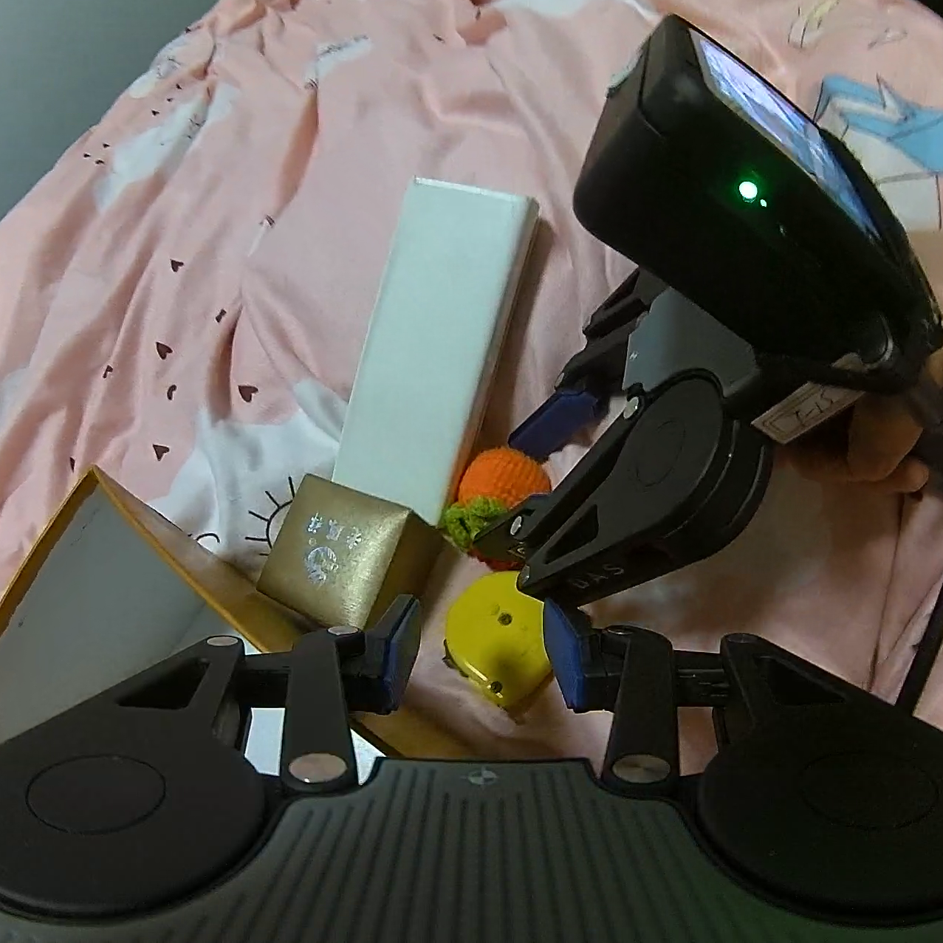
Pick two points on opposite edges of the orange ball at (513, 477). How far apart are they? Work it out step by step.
Physical span ≈ 3.6 cm
Endpoints: (463, 474), (549, 480)
Apparent span = √((549 − 463)² + (480 − 474)²) = 86 px
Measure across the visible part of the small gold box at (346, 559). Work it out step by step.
Physical span ≈ 6.7 cm
Endpoints: (279, 531), (421, 590)
Apparent span = √((421 − 279)² + (590 − 531)²) = 154 px
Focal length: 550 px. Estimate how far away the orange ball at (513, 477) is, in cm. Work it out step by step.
Depth = focal length × physical span ÷ apparent span = 550 × 3.6 ÷ 86 = 23.0 cm
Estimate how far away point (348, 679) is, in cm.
9.6
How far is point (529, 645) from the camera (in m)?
0.209
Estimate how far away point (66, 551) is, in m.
0.171
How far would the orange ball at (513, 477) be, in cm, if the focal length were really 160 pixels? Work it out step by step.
Depth = focal length × physical span ÷ apparent span = 160 × 3.6 ÷ 86 = 6.7 cm
